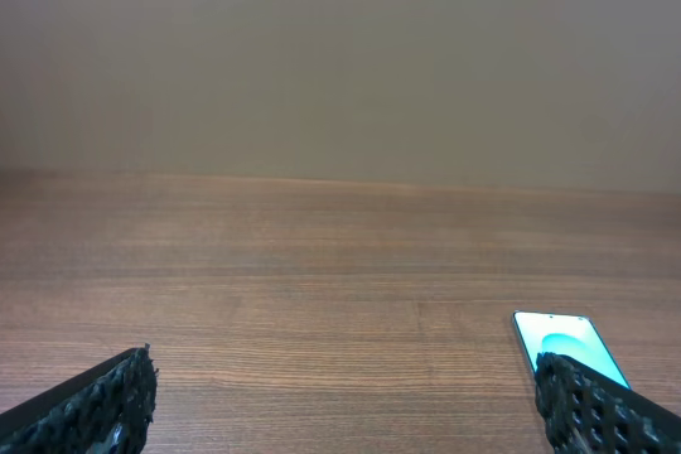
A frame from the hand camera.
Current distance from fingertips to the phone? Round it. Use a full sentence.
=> The distance separating the phone from the fingertips is 31 centimeters.
